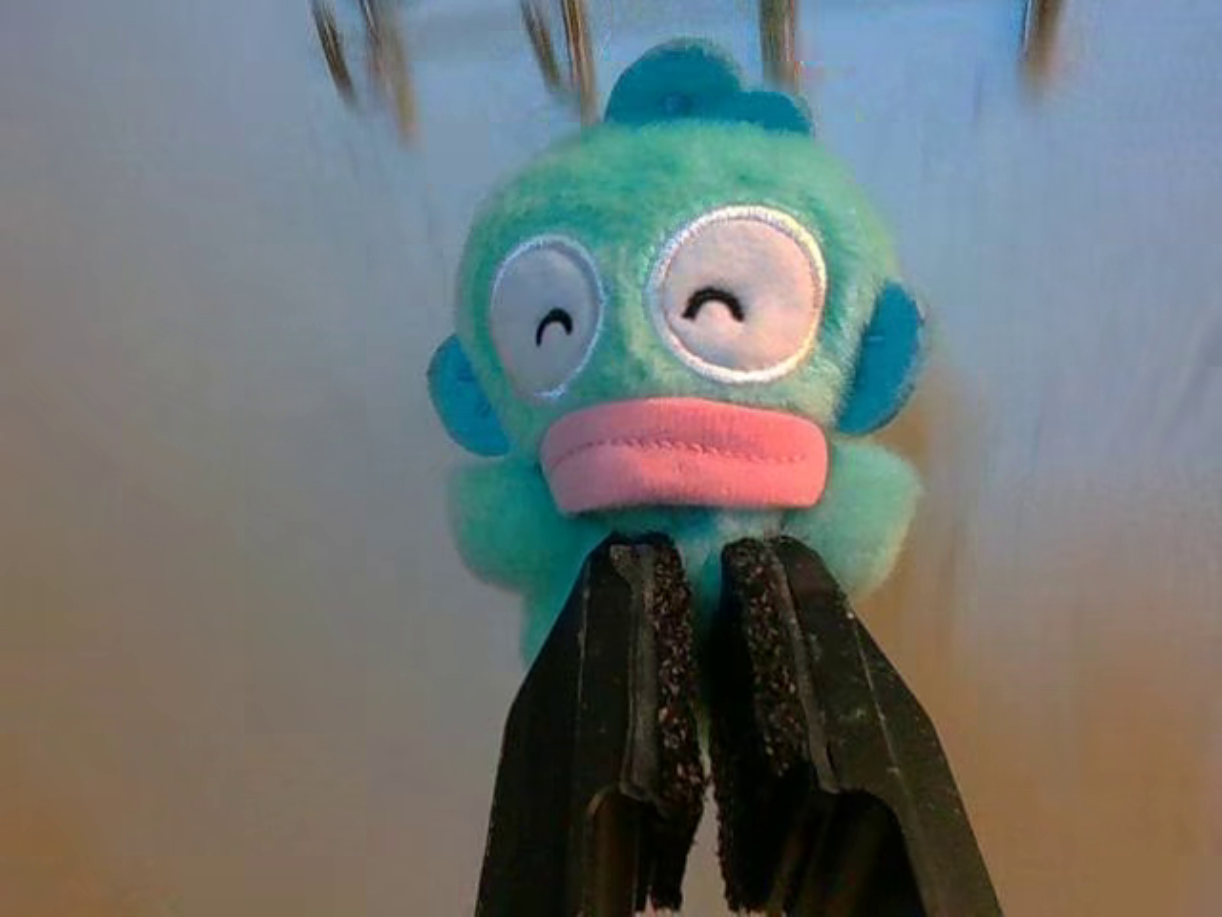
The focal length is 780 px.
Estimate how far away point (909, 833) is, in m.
0.061
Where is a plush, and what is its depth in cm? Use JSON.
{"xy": [690, 325], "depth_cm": 9.6}
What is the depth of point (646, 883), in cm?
6.6
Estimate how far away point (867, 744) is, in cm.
6.7
